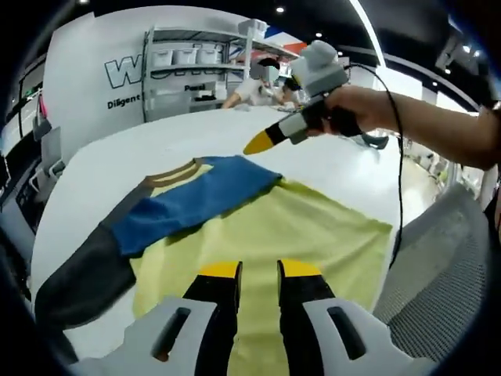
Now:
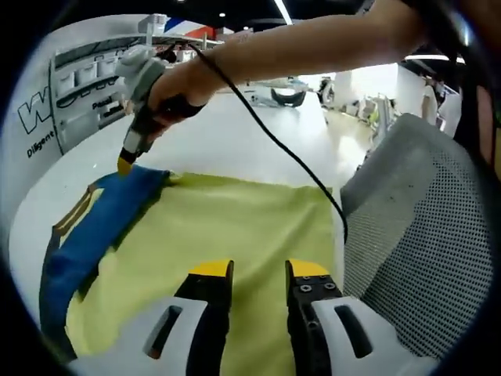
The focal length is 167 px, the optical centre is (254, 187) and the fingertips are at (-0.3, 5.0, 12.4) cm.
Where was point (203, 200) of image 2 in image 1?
[301, 205]
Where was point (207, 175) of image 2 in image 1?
[307, 187]
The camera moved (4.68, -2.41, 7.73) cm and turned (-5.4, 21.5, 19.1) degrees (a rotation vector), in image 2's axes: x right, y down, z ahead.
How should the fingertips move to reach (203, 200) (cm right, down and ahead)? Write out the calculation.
In image 1: (301, 205)
Lens distortion: too large to triangulate
Depth ≈ 20.8 cm
Right of the camera ≈ -6.7 cm
Down from the camera ≈ 1.7 cm
From the fingertips = (right, down, depth) - fingertips = (-6.7, 1.7, 20.8) - (-0.3, 5.0, 12.4) = (-6.4, -3.3, 8.4) cm
Between the fingers? no
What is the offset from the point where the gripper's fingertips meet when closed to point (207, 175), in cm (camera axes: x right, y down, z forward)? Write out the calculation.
In image 1: (307, 187)
Lens distortion: too large to triangulate
Depth ≈ 23.9 cm
Right of the camera ≈ -6.9 cm
Down from the camera ≈ -1.8 cm
From the fingertips = (right, down, depth) - fingertips = (-6.9, -1.8, 23.9) - (-0.3, 5.0, 12.4) = (-6.6, -6.8, 11.5) cm
Between the fingers? no
